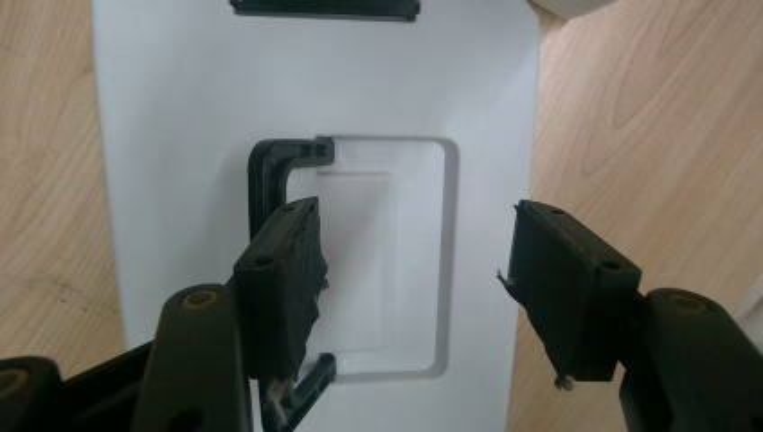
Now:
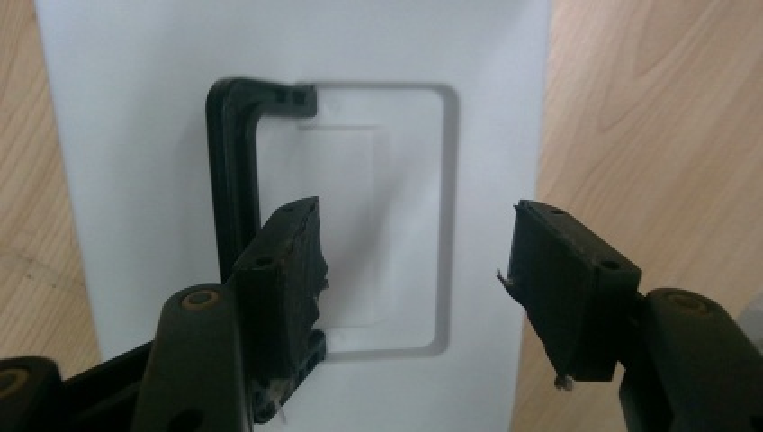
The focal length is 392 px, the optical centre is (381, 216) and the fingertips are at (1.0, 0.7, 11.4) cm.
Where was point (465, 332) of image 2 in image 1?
[462, 353]
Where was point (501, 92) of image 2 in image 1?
[495, 141]
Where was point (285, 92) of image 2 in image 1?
[309, 147]
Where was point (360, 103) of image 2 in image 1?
[372, 153]
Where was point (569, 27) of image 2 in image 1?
[554, 86]
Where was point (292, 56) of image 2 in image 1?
[316, 114]
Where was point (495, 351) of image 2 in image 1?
[490, 372]
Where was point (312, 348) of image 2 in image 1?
[323, 370]
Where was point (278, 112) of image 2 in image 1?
[304, 164]
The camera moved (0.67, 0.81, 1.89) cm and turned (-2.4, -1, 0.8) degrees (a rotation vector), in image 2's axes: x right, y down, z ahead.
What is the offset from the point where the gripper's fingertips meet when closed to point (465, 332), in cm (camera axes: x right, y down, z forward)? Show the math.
In image 1: (462, 353)
Lens distortion: small
Corrected for the turn = (462, 353) rotated by (2.4, 1, -0.8) degrees = (470, 334)
Disparity in x = 470 - 465 = 5 px, too small to triangulate
Estimated depth ≈ 17.0 cm
Right of the camera = (x - centre x) · depth / focal length = (465 - 381) · 17.0 / 392 = 3.6 cm
Down from the camera = (y - centre y) · depth / focal length = (332 - 216) · 17.0 / 392 = 5.0 cm
Offset = (right, down, depth) - fingertips = (3.6, 5.0, 17.0) - (1.0, 0.7, 11.4) = (2.6, 4.3, 5.6) cm
Is that point where the fingertips would close? no
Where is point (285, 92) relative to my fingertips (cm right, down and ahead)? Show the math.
In image 1: (309, 147)
Lens distortion: small
Corrected for the turn = (309, 147) rotated by (2.4, 1, -0.8) degrees = (314, 131)
Disparity in y = 131 - 92 = 39 px
Pixels from centre = 131 - 216 = -85 px
Depth = (focal length · move down - pixels from centre · move ahead) / disparity = (392 · 0.81 - (-85) · 1.89) / 39 = (317.52 - (-160.65)) / 39 = 478.17 / 39 = 12.3 cm
Right of the camera = (x - centre x) · depth / focal length = (285 - 381) · 12.3 / 392 = -3.0 cm
Down from the camera = (y - centre y) · depth / focal length = (92 - 216) · 12.3 / 392 = -3.9 cm
Offset = (right, down, depth) - fingertips = (-3.0, -3.9, 12.3) - (1.0, 0.7, 11.4) = (-4.0, -4.6, 0.9) cm
Is that point where the fingertips would close? no
